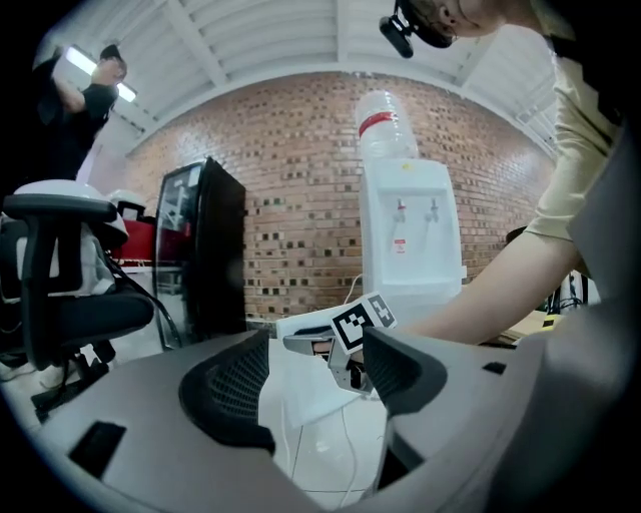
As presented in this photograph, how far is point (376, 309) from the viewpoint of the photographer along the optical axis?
0.20 meters

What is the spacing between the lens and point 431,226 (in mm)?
417

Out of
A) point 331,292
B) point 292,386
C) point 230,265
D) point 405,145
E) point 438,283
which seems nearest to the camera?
point 438,283

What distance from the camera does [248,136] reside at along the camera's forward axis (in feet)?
3.27

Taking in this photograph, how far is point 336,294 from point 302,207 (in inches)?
23.48

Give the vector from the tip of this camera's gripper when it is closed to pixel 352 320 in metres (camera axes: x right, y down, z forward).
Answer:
(0.039, 0.039, 0.090)

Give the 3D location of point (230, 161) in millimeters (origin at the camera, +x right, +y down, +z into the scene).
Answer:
(-704, -748, 1002)

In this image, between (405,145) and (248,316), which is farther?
(248,316)

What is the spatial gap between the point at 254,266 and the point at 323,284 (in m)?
0.47

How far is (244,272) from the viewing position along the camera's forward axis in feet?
3.21

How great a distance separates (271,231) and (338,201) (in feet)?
1.56

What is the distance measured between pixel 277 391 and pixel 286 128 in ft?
5.43

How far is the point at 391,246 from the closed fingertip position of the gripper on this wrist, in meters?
0.41

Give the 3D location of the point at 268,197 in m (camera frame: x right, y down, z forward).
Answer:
(-0.341, -0.392, 0.976)

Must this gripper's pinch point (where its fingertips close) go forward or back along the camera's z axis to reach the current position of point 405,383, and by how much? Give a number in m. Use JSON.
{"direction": "back", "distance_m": 0.061}

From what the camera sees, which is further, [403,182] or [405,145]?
[405,145]

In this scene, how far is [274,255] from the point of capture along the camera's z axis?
0.97m

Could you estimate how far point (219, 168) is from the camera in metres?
0.67

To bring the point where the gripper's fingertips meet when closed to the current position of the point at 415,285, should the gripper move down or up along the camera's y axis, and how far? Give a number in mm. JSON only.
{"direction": "down", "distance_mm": 33}

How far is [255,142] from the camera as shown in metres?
0.99

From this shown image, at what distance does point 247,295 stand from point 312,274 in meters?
0.48

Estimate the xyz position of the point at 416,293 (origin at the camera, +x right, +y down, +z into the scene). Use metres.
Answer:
(0.280, 0.110, 0.383)

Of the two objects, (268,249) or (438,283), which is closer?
(438,283)

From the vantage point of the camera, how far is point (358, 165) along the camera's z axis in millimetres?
940

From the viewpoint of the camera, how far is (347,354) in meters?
0.19

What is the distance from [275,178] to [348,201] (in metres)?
0.53

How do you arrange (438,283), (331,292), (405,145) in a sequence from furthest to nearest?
(331,292), (405,145), (438,283)
